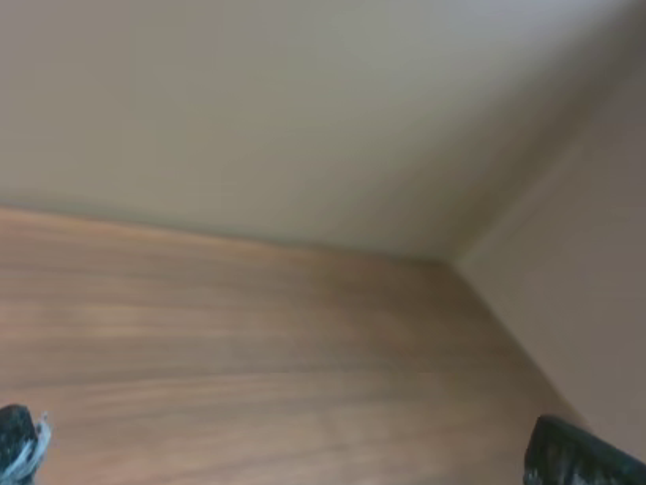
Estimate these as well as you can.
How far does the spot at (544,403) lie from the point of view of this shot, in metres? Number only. 0.871
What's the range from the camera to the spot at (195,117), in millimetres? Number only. 586
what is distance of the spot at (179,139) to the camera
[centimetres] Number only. 59.8
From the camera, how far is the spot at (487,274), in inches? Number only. 42.1
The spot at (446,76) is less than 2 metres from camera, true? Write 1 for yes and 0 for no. 1
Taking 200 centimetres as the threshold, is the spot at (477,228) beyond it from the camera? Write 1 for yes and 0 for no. 0
